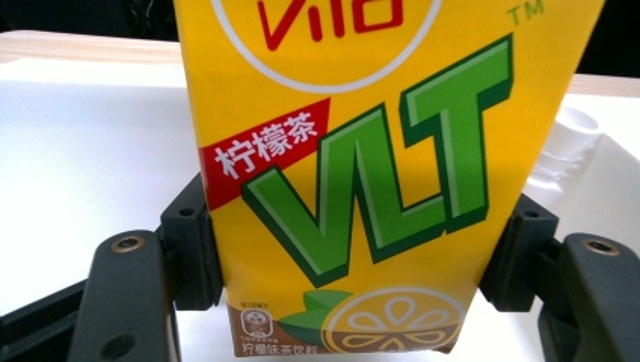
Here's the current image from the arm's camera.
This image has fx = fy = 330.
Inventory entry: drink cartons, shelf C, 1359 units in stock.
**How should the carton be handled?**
Grip its sides gently without crushing it.

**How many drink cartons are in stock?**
1359 units

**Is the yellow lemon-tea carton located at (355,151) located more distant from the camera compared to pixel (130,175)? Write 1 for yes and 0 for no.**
0

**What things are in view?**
A yellow drink carton between two dark gripper fingers, a pale surface, and a small white round object at the right.

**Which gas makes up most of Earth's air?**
Nitrogen

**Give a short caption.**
Gripper at a yellow VLT lemon tea carton

